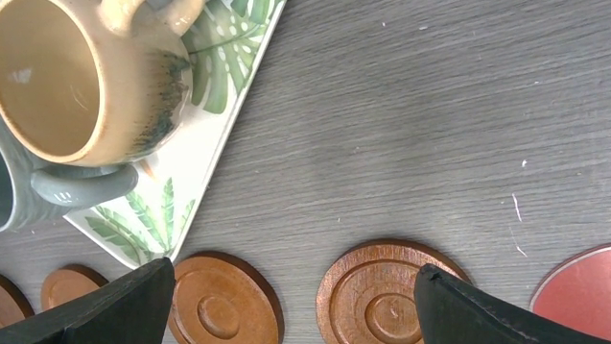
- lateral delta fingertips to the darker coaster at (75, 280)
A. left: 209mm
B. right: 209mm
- A.
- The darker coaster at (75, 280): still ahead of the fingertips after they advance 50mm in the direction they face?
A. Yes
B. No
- A.
